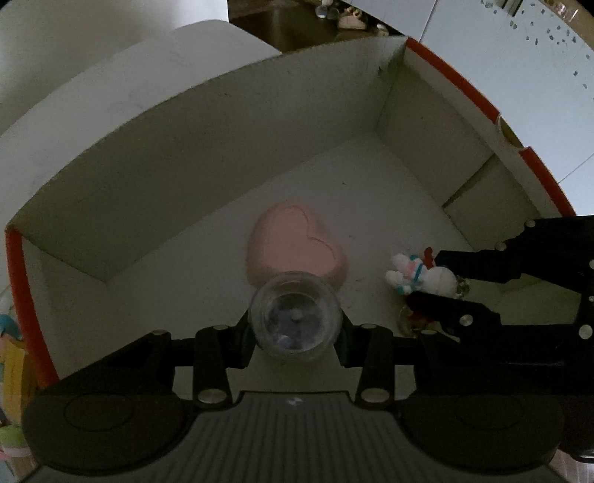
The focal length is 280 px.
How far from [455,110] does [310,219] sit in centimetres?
12.8

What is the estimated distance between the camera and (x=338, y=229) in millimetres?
200

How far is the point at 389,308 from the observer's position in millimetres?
184

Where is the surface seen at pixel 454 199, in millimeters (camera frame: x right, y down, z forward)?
(131, -39, 197)

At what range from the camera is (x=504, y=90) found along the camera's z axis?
3.311ft

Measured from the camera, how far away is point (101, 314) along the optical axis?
14.0cm

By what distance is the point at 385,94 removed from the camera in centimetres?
19.4

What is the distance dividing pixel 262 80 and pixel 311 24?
2.151 metres

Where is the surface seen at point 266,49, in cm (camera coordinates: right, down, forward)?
(-3.4, -24.7, 28.0)

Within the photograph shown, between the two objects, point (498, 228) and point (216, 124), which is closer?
point (216, 124)

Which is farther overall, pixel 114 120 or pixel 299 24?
pixel 299 24

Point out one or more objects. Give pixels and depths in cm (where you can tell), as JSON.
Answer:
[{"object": "clear plastic cup", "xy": [295, 316]}, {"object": "pink heart-shaped box", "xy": [297, 245], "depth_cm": 17.1}, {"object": "white tabletop", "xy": [123, 86], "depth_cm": 25.0}, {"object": "large white cardboard box", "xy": [208, 156], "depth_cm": 15.1}]

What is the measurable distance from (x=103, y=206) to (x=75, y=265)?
0.049m

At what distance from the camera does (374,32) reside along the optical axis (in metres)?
1.491

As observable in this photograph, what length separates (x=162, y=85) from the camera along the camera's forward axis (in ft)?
0.820

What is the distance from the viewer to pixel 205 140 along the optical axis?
0.139 metres

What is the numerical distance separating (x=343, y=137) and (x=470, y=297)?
171 millimetres

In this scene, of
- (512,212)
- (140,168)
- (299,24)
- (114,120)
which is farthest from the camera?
(299,24)
